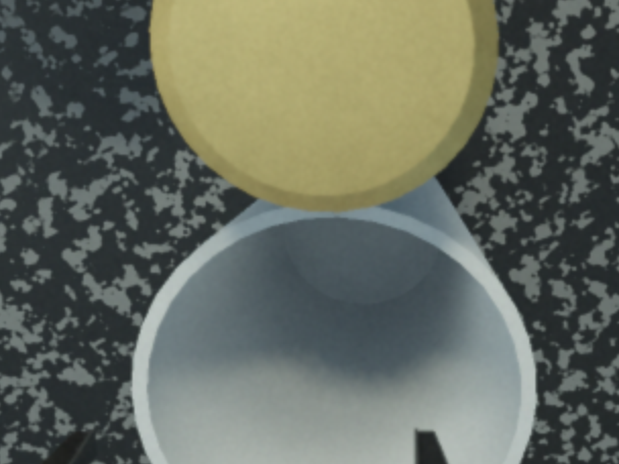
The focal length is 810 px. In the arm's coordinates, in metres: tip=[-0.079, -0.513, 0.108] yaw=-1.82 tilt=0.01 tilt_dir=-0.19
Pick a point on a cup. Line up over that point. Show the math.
Cup: at (332, 377)
Where the gripper would land: (328, 211)
Error right in the picture ≈ 0.004 m
Error up in the picture ≈ -0.036 m
Picture right, in the arm's axes = (cos(yaw), sin(yaw)) = (cos(-1.82), sin(-1.82)) = (-0.247, -0.969)
Picture up, in the arm's axes = (-sin(yaw), cos(yaw)) = (0.969, -0.247)
Move = error right * picture right + error up * picture up = 0.004 * (-0.247, -0.969) + (-0.036) * (0.969, -0.247) = (-0.036, 0.005) m
New position = tip + move = (-0.079, -0.513) + (-0.036, 0.005) = (-0.115, -0.508) m
Length of the move = sqrt((-0.036)^2 + 0.005^2) = 0.036 m
Lined up already (within 0.02 m)? 0.036 >= 0.02, so no
